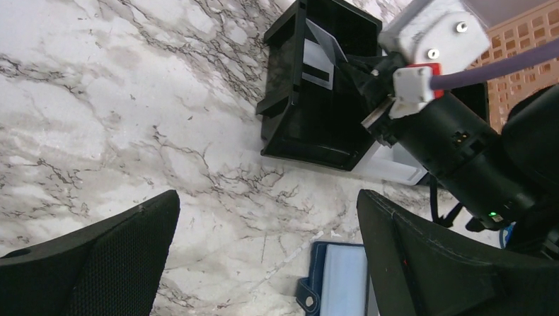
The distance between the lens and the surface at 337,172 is 399mm.
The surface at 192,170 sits 305mm from the camera.
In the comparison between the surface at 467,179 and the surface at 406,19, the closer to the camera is the surface at 406,19.
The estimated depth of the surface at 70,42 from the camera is 266mm.
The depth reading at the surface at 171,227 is 138mm.
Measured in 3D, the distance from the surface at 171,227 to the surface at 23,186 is 180mm.
